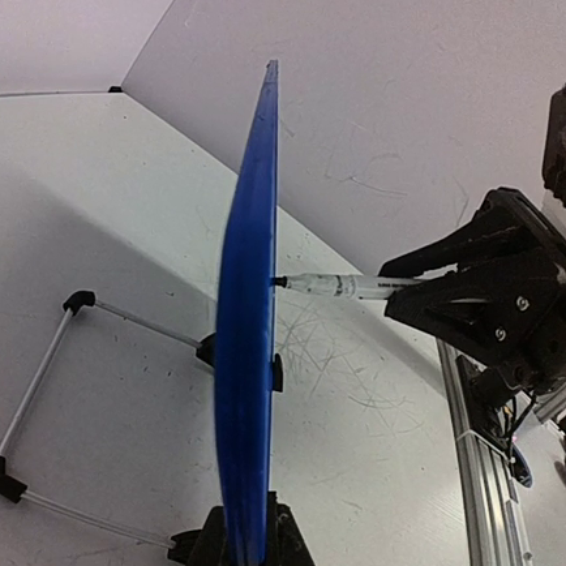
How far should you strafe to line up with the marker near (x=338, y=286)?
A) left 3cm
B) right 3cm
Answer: B
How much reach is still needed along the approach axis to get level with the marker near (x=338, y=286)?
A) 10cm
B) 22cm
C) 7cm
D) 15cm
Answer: A
